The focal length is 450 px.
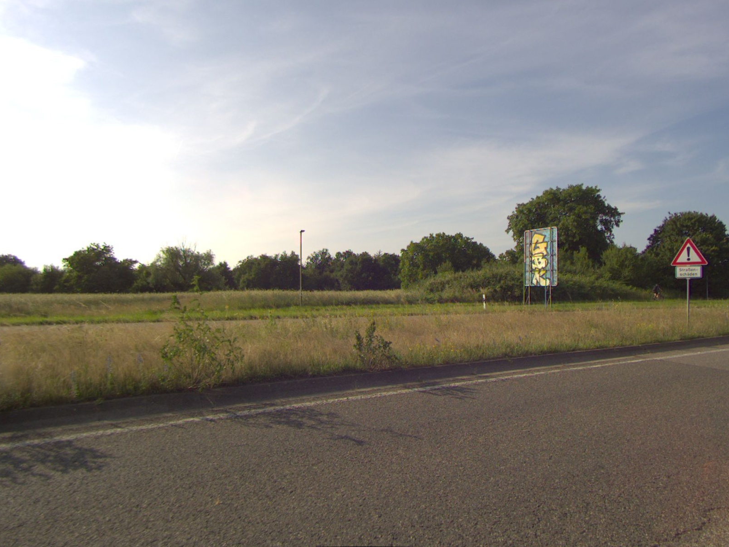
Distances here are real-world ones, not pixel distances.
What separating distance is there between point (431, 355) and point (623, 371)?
301 centimetres

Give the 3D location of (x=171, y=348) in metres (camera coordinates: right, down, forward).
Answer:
(-2.58, 0.97, 6.01)

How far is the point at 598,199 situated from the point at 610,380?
232 feet

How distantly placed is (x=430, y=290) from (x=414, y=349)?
1233 inches

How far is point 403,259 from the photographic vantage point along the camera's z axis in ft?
257

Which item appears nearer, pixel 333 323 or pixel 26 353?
pixel 26 353

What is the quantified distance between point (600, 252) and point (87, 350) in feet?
199

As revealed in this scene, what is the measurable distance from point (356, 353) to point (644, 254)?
6011cm

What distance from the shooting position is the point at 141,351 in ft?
18.2

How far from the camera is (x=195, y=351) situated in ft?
18.8

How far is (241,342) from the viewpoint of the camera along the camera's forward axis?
6361mm

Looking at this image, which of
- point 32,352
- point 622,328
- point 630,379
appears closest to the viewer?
point 32,352

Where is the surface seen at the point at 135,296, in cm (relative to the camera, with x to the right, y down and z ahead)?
(-1537, 152, 3015)

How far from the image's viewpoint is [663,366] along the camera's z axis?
7.46 meters

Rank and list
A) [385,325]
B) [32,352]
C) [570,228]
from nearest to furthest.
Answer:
[32,352]
[385,325]
[570,228]

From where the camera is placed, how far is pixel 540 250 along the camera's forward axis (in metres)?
30.9

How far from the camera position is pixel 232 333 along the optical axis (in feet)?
22.1

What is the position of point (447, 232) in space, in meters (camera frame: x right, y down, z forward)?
(14.65, -6.90, 79.24)

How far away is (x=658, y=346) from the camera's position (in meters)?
9.63

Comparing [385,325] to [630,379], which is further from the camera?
[385,325]

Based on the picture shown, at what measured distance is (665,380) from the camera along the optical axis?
6.49 m

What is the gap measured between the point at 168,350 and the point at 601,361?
6.95 m

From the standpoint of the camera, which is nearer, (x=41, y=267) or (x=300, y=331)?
(x=300, y=331)
